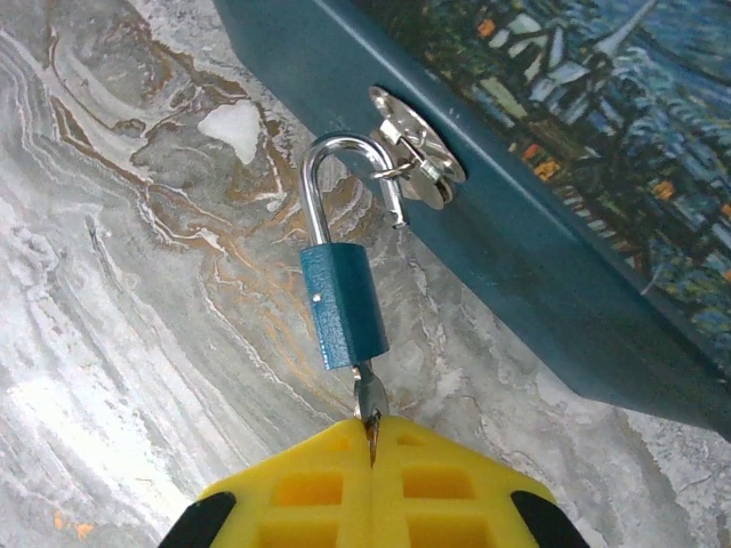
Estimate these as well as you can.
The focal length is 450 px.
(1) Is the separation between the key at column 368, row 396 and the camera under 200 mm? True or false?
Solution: True.
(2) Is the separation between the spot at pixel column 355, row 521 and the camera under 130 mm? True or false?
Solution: True.
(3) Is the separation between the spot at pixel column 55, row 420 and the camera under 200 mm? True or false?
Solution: True.
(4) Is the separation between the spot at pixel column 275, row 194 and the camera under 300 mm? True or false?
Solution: True.
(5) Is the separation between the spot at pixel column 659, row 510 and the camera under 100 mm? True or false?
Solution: False.
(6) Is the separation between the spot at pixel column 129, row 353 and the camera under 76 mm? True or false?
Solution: False.
